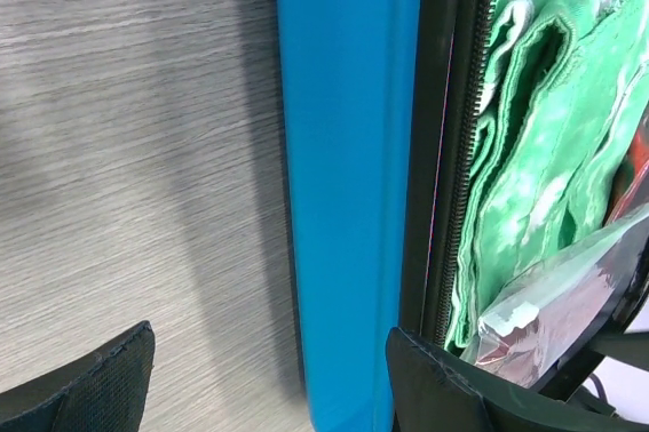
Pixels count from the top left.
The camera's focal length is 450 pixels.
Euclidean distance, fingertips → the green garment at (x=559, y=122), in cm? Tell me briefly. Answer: About 15.2cm from the green garment at (x=559, y=122).
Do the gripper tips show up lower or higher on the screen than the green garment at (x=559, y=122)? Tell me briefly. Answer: In the picture, the gripper tips appear lower than the green garment at (x=559, y=122).
